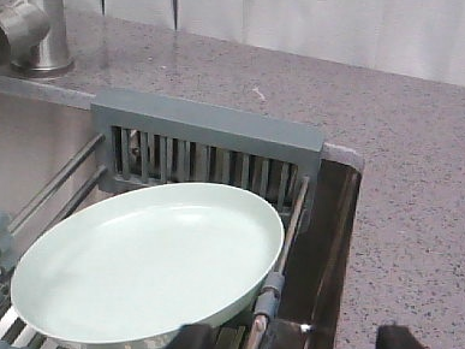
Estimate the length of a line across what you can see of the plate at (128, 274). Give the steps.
True span ≈ 17.7 cm
Endpoints: (20, 316), (278, 218)
Span in pixels = √((278 - 20)² + (316 - 218)²) = 276 px
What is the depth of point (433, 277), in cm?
36.9
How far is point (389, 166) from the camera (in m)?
0.473
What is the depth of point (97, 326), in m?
0.376
